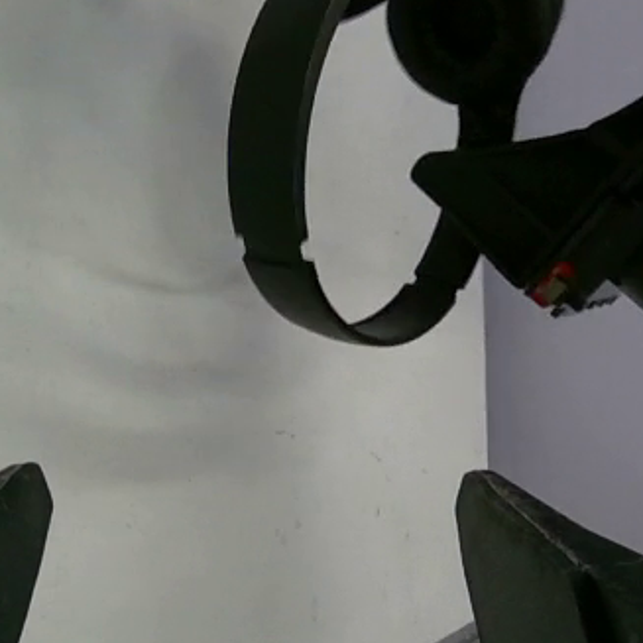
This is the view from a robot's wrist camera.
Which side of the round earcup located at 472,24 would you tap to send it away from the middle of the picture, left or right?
Left.
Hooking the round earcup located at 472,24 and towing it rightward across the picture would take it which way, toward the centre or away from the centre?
Away from the centre.
